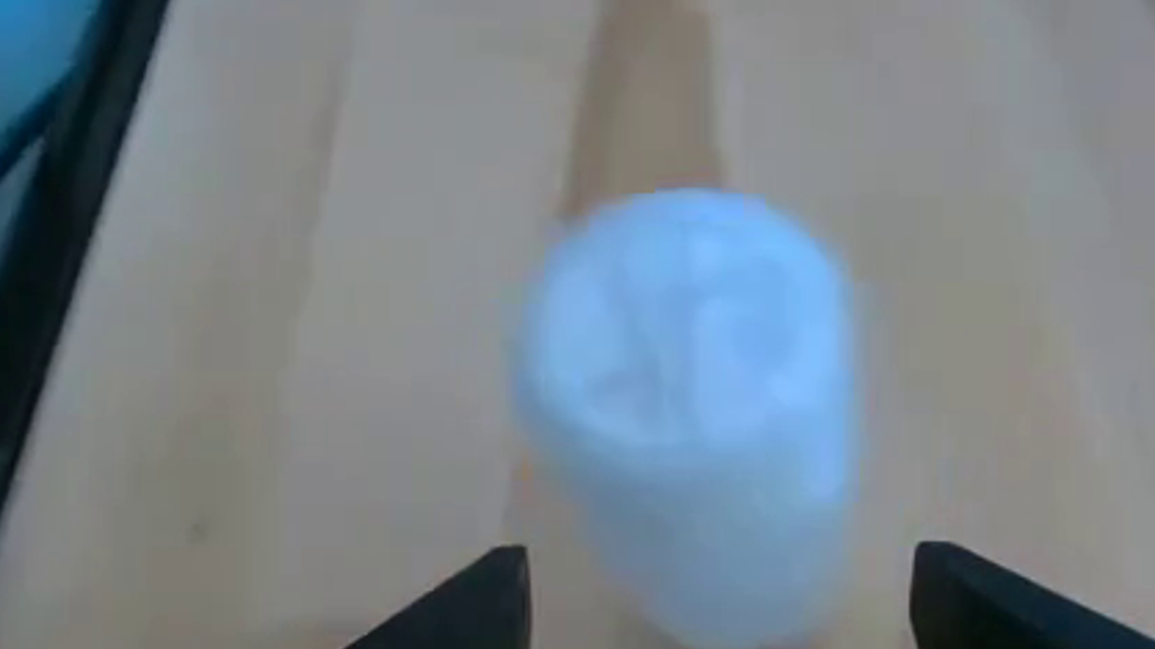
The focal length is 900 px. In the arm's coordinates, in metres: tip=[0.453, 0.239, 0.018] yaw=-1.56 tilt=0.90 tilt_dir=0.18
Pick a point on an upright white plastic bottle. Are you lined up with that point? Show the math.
Upright white plastic bottle: pixel (689, 412)
Going straight down, the gripper lands at: (737, 578)
Error right in the picture ≈ 0.000 m
Error up in the picture ≈ 0.006 m
Picture right, in the arm's axes = (cos(yaw), sin(yaw)) = (cos(-1.56), sin(-1.56)) = (0.011, -1.000)
Picture up, in the arm's axes = (-sin(yaw), cos(yaw)) = (1.000, 0.011)
Move = error right * picture right + error up * picture up = 0.000 * (0.011, -1.000) + 0.006 * (1.000, 0.011) = (0.006, 0.000) m
Target = tip + move = (0.453, 0.239) + (0.006, 0.000) = (0.459, 0.239) m
Length of the move = sqrt(0.006^2 + 0.000^2) = 0.006 m
Lined up (within 0.02 m)? 0.006 < 0.02, so yes
